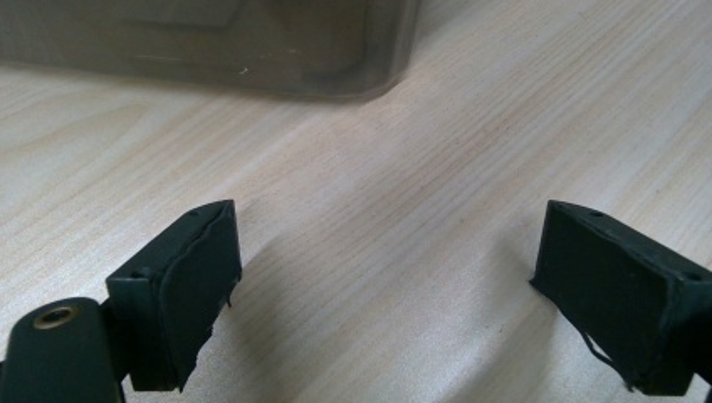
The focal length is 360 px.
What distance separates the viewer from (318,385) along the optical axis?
3.48 inches

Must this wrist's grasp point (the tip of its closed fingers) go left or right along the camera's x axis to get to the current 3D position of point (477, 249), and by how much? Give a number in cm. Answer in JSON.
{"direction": "right", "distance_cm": 2.5}

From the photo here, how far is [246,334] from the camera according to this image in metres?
0.094

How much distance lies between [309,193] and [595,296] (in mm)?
77

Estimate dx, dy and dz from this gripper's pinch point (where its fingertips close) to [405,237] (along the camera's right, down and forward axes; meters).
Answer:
(0.004, 0.004, -0.006)

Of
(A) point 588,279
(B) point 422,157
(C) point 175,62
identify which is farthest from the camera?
(C) point 175,62

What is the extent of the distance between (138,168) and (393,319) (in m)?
0.094

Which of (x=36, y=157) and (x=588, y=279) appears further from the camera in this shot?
(x=36, y=157)

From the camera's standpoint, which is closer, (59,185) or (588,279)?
(588,279)

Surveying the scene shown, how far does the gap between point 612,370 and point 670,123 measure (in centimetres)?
9.0

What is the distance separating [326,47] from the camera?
142 mm

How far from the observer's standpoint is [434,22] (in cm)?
15.0

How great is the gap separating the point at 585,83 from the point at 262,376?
146 millimetres

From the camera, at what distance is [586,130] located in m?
0.124

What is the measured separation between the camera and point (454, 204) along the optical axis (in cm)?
11.1

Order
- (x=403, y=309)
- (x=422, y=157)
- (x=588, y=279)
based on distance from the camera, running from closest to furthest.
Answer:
(x=588, y=279), (x=403, y=309), (x=422, y=157)

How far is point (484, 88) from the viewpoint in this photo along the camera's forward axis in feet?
0.436

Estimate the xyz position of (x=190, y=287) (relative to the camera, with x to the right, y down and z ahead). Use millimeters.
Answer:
(-31, 16, 68)

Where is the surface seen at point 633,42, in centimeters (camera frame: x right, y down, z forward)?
(11.2, -6.3, 14.4)

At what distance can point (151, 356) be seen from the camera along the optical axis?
0.062m

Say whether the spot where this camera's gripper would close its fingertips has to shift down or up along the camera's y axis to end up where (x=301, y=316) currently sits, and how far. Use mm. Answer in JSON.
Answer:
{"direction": "down", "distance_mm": 24}

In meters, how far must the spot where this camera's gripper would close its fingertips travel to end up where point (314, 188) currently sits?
0.025

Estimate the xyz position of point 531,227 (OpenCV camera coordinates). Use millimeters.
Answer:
(52, 8, 107)

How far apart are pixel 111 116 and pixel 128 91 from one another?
0.012 meters

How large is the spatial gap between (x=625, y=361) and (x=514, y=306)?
32 millimetres

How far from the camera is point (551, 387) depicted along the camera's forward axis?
0.088 meters

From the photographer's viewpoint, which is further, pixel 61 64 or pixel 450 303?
pixel 61 64
